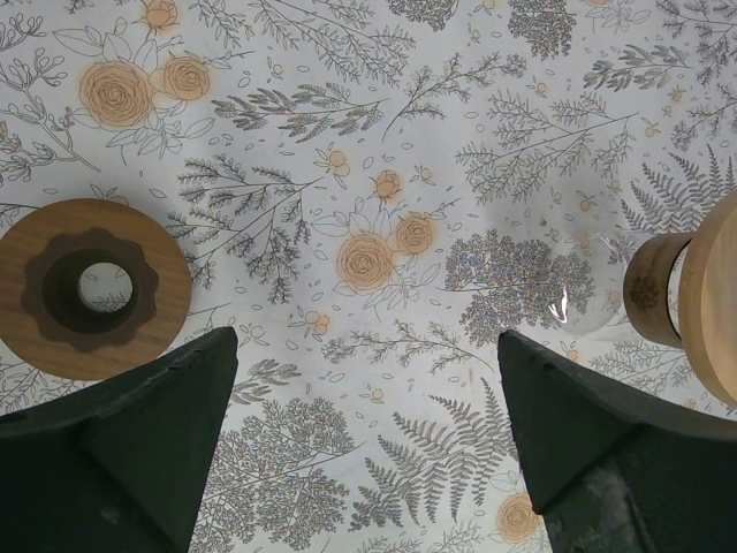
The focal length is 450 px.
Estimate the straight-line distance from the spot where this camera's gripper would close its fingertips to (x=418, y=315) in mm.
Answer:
176

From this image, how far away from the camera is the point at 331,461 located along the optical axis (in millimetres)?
310

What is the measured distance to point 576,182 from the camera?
35.1cm

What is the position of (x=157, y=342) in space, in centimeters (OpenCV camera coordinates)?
(-12.1, 3.5, 25.3)

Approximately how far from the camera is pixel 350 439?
313 millimetres

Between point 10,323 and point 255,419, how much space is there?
0.146m

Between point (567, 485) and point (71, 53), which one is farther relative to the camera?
point (71, 53)

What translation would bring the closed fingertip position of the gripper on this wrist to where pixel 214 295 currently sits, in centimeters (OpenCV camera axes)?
(-9.7, -1.0, 13.5)

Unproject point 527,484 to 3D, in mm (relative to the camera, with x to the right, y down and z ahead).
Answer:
(42, 55, 120)

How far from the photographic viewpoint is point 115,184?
26.6 centimetres

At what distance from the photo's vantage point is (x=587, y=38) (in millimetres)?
347

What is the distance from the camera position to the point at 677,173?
0.377 m

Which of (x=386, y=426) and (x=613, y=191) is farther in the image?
(x=613, y=191)

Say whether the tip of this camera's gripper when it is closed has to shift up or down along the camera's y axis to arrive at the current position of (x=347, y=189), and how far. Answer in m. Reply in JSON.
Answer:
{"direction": "up", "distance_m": 0.081}

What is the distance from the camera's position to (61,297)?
0.247 m

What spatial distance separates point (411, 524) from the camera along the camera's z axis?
32.8 centimetres

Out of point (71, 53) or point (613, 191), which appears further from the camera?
point (613, 191)

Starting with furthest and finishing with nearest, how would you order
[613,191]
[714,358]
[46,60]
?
[613,191]
[46,60]
[714,358]

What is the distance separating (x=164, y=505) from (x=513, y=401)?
0.312 ft

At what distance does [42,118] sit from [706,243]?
355 mm

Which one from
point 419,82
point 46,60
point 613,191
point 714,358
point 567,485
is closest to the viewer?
point 567,485

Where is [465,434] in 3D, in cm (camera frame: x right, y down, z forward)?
(7.2, 11.6, 33.6)

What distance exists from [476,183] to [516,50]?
0.106 metres

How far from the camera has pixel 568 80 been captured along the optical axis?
13.56 inches

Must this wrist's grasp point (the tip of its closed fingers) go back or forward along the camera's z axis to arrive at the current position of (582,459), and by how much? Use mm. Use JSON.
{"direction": "back", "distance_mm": 60}

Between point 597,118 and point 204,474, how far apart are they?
0.371 meters
